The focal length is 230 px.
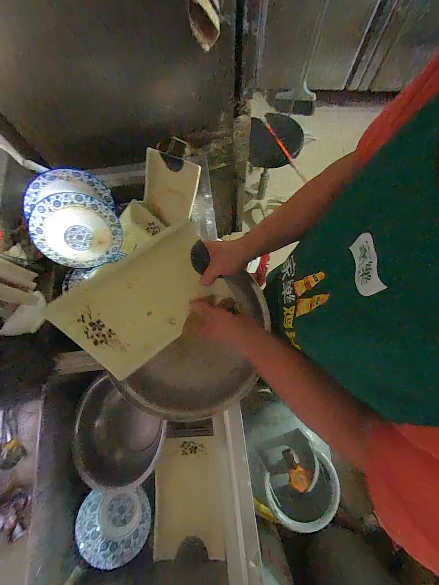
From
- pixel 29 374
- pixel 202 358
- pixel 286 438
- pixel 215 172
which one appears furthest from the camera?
pixel 215 172

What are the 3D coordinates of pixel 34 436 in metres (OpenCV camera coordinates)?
(-0.456, 0.355, 0.569)

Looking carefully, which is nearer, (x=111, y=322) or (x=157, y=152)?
(x=111, y=322)

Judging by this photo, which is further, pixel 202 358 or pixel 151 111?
pixel 151 111

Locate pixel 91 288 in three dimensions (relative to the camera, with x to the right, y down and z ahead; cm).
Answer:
(-21.6, -0.7, 39.0)

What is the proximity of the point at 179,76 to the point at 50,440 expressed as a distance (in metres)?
1.02

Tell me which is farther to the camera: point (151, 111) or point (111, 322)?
point (151, 111)

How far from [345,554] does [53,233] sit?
1491 mm

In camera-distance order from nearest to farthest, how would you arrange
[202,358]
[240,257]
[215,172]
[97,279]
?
1. [97,279]
2. [240,257]
3. [202,358]
4. [215,172]

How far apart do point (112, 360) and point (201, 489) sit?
506 millimetres

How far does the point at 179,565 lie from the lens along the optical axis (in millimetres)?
599

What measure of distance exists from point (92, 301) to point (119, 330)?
2.89 inches

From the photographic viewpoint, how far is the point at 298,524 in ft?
1.80

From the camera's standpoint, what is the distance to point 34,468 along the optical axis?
1.790ft

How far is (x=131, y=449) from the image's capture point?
0.66 m

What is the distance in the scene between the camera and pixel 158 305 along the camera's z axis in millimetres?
449

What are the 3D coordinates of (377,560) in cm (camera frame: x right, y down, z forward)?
(58.3, 99.0, 85.2)

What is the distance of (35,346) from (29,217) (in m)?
0.34

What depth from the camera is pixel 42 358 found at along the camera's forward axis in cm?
61.1

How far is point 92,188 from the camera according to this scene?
692 millimetres

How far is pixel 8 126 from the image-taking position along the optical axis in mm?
712

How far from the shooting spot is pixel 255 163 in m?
1.17

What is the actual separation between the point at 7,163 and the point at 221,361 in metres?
0.82
